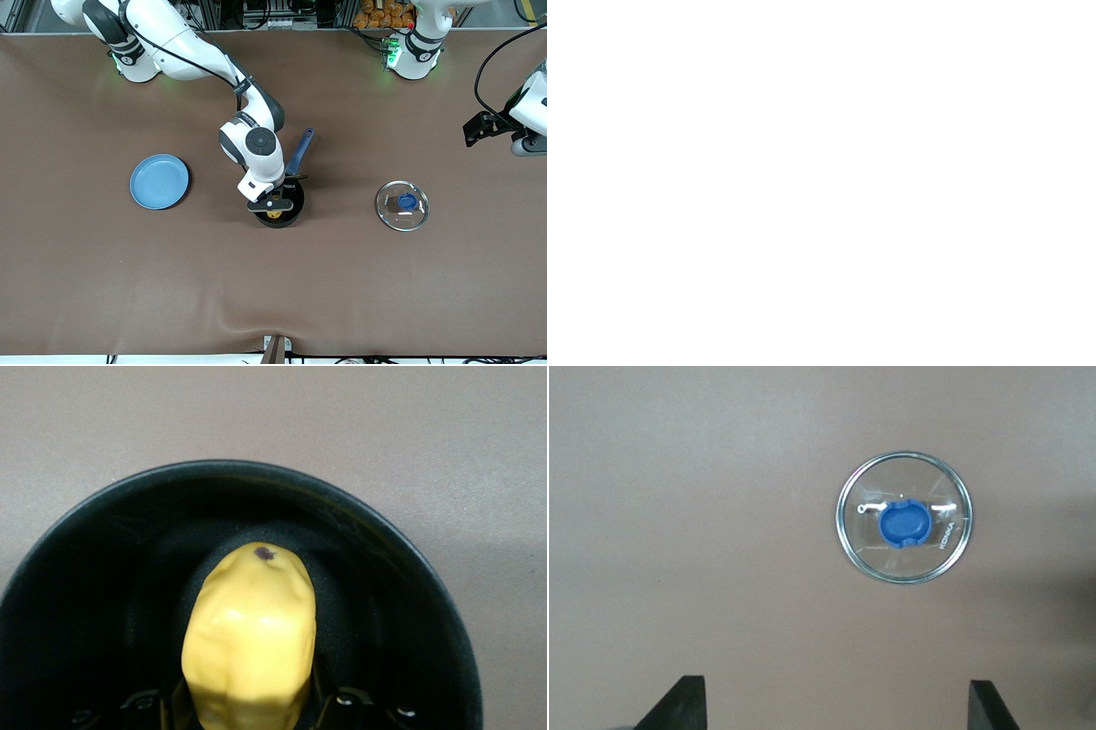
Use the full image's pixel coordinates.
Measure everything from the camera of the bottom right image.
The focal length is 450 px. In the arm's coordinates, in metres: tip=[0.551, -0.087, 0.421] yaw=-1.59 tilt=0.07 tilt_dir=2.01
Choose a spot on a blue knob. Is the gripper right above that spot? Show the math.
Blue knob: pixel (903, 517)
Where the gripper would land: (879, 545)
Gap right in the image: about 0.030 m
Gap up in the image: about 0.041 m
Image right, in the arm's axes = (cos(yaw), sin(yaw)) = (cos(-1.59), sin(-1.59)) = (-0.019, -1.000)
Image up, in the arm's axes = (-sin(yaw), cos(yaw)) = (1.000, -0.019)
Move = gap right * image right + gap up * image up = 0.030 * (-0.019, -1.000) + 0.041 * (1.000, -0.019) = (0.040, -0.031) m
New position = tip + move = (0.551, -0.087) + (0.040, -0.031) = (0.591, -0.118) m
Distance to move = sqrt(0.040^2 + (-0.031)^2) = 0.051 m
Lined up (within 0.02 m)? 0.051 >= 0.02, so no
